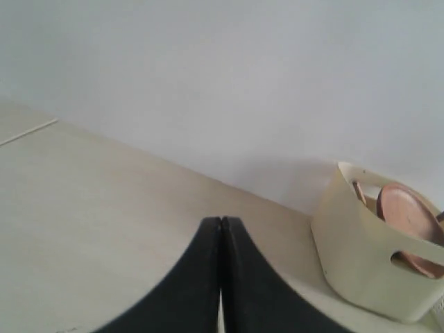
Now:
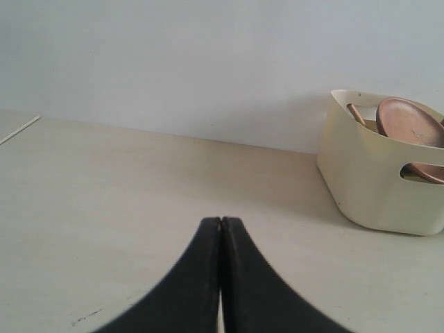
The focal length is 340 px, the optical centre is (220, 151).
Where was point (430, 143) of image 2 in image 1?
[422, 234]
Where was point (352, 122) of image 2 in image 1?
[354, 199]
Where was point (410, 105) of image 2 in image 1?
[410, 195]
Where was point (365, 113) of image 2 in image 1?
[366, 190]
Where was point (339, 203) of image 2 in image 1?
[326, 272]
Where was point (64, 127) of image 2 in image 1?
[79, 135]
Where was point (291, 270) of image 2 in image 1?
hidden
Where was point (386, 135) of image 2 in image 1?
[384, 219]
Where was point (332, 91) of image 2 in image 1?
[339, 164]
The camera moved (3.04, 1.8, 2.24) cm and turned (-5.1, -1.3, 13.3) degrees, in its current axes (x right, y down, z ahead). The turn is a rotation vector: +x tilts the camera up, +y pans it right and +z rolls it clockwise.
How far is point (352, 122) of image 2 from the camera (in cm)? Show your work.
Same point in image 1: (354, 199)
Lens distortion: small
Without the rotation = (354, 199) rotated by (5.1, 1.3, -13.3) degrees = (366, 136)
Parallax in x = 366 − 352 = 14 px
Pixels from centre = 366 − 220 = 146 px
Depth = (focal length × move right − pixels from centre × move ahead) ÷ parallax = (340 × 3.04 − 146 × 2.24) ÷ 14 = (1033.6 − 327.04) ÷ 14 = 706.56 ÷ 14 = 50.5 cm
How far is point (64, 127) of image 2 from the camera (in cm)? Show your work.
Same point in image 1: (79, 135)
Lens distortion: small
Without the rotation = (79, 135) rotated by (5.1, 1.3, -13.3) degrees = (84, 137)
Parallax in x = 84 − 64 = 20 px
Pixels from centre = 84 − 220 = -136 px
Depth = (focal length × move right − pixels from centre × move ahead) ÷ parallax = (340 × 3.04 − (-136) × 2.24) ÷ 20 = (1033.6 − (-304.64)) ÷ 20 = 1338.24 ÷ 20 = 66.9 cm
